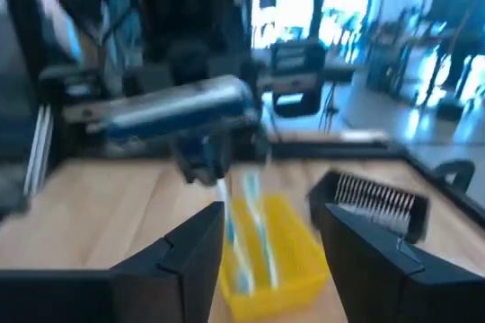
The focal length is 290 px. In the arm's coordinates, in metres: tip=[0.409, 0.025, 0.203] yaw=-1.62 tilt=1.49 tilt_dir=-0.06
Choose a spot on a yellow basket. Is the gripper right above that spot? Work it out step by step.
Yellow basket: pixel (271, 256)
Going straight down, the gripper lands: below the image
Gap right in the image: about 0.020 m
Gap up in the image: about 0.170 m
Image right, in the arm's axes = (cos(yaw), sin(yaw)) = (cos(-1.62), sin(-1.62)) = (-0.049, -0.999)
Image up, in the arm's axes = (-sin(yaw), cos(yaw)) = (0.999, -0.049)
Move = gap right * image right + gap up * image up = 0.020 * (-0.049, -0.999) + 0.170 * (0.999, -0.049) = (0.169, -0.028) m
Target = tip + move = (0.409, 0.025) + (0.169, -0.028) = (0.578, -0.003) m
Distance to move = sqrt(0.169^2 + (-0.028)^2) = 0.171 m
Lined up (within 0.02 m)? 0.171 >= 0.02, so no
